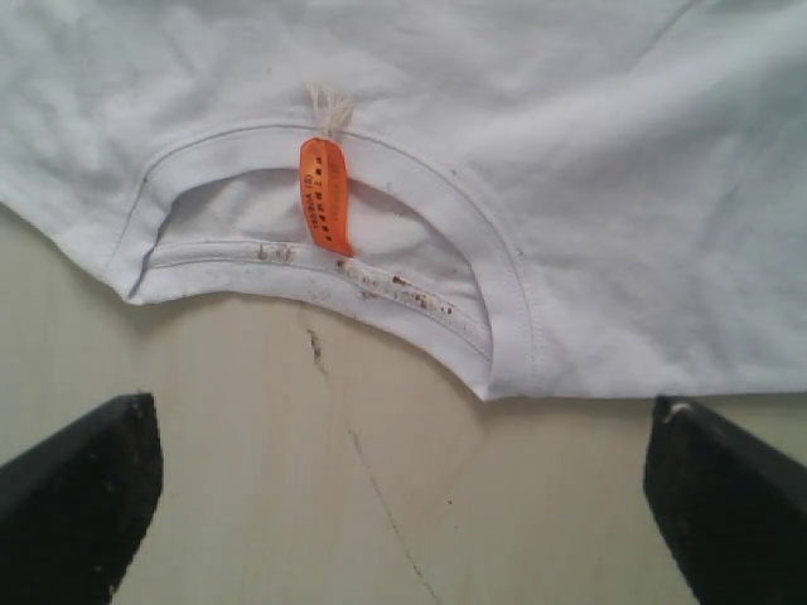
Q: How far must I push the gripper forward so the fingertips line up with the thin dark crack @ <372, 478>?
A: About 134 mm.
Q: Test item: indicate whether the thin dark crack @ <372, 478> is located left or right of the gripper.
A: Left.
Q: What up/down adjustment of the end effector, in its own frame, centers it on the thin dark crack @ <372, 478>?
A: 116 mm down.
